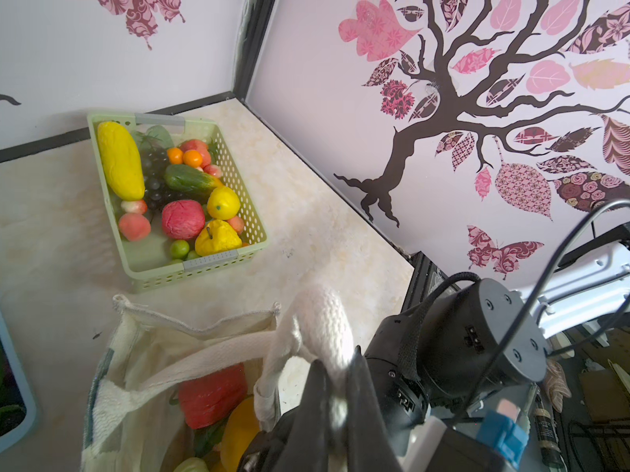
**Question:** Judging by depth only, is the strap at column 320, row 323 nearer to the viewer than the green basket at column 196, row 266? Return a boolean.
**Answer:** True

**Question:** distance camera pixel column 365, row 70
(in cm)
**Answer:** About 61.6 cm.

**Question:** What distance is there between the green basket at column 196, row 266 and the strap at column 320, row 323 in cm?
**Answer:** About 35.8 cm.

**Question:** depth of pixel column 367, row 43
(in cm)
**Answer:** About 58.6 cm.

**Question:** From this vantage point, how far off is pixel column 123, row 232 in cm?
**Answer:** About 43.4 cm.

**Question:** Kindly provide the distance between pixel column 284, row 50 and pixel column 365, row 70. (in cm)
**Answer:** About 23.7 cm.

